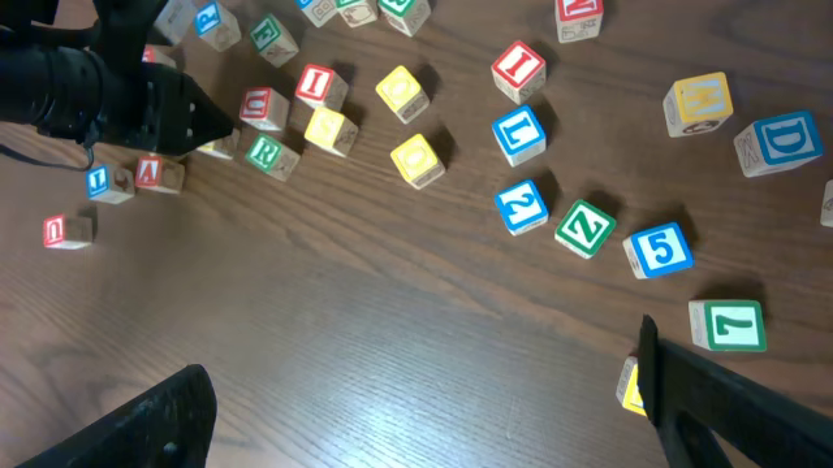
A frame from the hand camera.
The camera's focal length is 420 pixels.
[request] Sweeping upward from the bottom border of the picture, would the blue block at [518, 202] be reached after the yellow block at [397, 89]?
1) yes 2) no
[reply] 2
[request] Using the usual image convention with the origin at the top-left corner, which has a greater row index: the green block at [586, 228] or the yellow block at [397, 89]?
1) the green block 2) the yellow block
[reply] 1
[request] Stitching this image onto the right end of a panorama, would the green block at [586, 228] sit nearer the stitch line than the far edge?
1) yes 2) no
[reply] 2
[request] Would sliding the green block at [586, 228] leftward in the image start closing the horizontal gap to the yellow block at [397, 89]?
1) yes 2) no
[reply] 1
